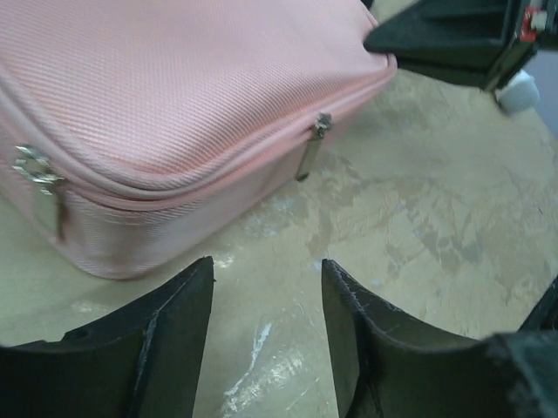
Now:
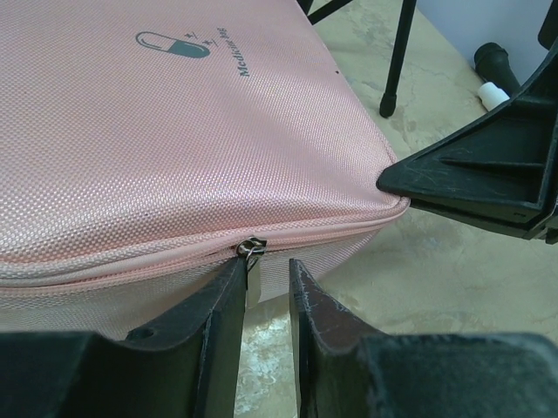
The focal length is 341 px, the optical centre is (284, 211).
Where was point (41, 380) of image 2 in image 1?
on the gripper
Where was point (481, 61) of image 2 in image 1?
out of view
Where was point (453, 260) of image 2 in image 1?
[423, 139]
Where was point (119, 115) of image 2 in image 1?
out of view
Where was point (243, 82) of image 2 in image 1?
out of view
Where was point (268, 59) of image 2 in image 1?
out of view
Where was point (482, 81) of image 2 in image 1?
out of view
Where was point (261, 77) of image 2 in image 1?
out of view
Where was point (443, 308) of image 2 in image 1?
[416, 174]
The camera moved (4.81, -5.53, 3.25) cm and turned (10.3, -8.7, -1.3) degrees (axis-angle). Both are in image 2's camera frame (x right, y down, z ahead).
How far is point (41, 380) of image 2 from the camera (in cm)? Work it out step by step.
Same point in image 1: it moves with the camera, so can't triangulate
Depth by eye ≈ 3.0 cm
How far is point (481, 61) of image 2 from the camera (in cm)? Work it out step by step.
Same point in image 1: out of view, so can't triangulate
Depth by eye ≈ 57.2 cm
